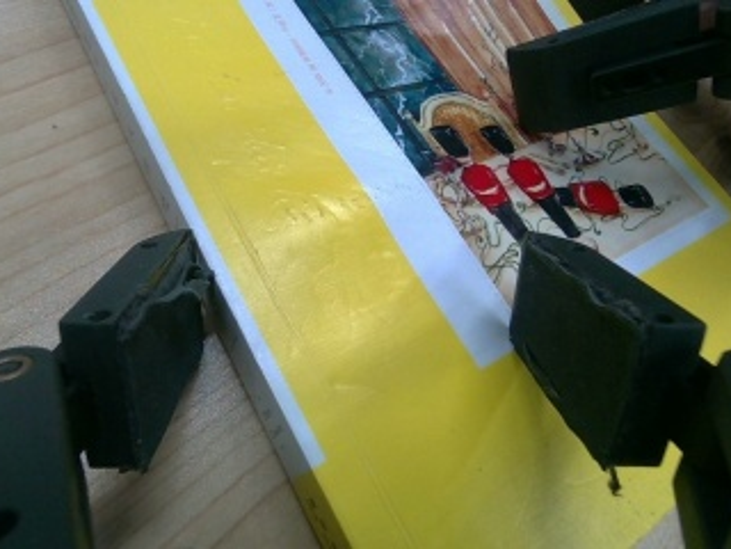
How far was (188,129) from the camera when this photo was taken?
10.8cm

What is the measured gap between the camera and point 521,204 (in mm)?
127

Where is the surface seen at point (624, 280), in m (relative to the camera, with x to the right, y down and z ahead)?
(0.039, 0.001, 0.078)

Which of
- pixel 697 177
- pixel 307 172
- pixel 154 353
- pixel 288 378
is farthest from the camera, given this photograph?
pixel 697 177

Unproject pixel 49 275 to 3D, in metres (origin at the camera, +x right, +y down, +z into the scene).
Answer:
(-0.066, 0.000, 0.098)

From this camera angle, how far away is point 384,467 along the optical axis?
8.8cm

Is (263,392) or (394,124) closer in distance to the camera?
(263,392)

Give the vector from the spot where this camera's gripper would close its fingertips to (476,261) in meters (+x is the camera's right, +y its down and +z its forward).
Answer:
(0.024, -0.010, 0.001)

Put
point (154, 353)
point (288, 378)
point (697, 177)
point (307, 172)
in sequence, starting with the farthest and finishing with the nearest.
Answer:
point (697, 177) > point (307, 172) > point (288, 378) > point (154, 353)

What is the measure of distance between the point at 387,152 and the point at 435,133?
16mm

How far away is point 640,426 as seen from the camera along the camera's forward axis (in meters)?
0.07

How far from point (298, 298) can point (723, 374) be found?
0.07m

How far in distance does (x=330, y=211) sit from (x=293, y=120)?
0.03m

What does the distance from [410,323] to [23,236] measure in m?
0.08

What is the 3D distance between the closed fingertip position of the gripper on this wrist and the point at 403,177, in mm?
32

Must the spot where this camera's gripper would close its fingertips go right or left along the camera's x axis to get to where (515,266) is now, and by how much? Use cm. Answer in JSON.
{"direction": "right", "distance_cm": 3.4}

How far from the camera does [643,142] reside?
14.8 centimetres

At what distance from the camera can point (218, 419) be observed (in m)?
0.10

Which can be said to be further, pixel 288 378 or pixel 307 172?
pixel 307 172

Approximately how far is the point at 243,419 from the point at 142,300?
0.131 ft

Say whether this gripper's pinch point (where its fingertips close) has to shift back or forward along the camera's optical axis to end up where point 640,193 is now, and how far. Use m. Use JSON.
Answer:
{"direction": "forward", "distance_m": 0.026}

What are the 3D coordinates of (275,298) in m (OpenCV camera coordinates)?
(-0.018, 0.005, 0.096)

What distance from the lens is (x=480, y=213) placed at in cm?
12.2

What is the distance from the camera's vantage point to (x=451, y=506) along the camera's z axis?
0.09 m

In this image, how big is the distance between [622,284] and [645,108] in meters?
0.07

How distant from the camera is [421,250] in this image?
0.366 ft
